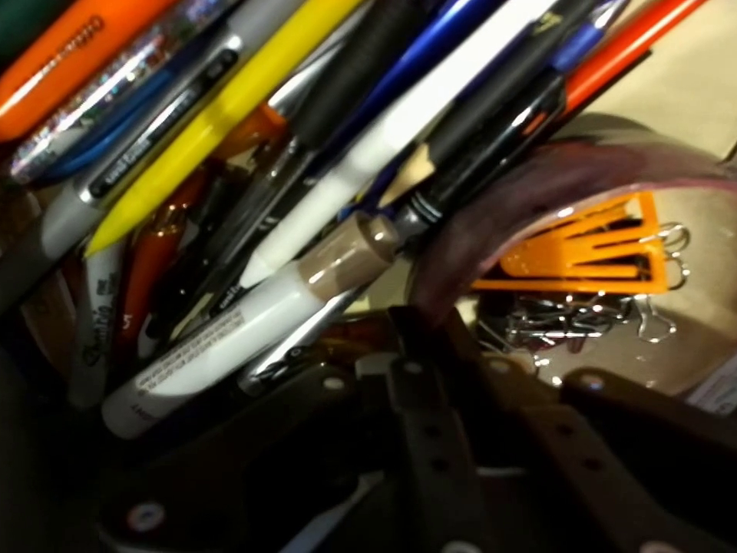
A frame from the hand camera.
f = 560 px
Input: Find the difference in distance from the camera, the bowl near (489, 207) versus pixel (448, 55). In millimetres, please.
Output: 23 mm
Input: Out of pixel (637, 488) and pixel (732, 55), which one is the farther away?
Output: pixel (732, 55)
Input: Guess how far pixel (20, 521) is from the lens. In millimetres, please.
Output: 170 mm
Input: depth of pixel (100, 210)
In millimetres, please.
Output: 134 mm
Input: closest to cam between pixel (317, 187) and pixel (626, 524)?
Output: pixel (626, 524)
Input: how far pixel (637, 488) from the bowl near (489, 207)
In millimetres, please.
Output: 83 mm
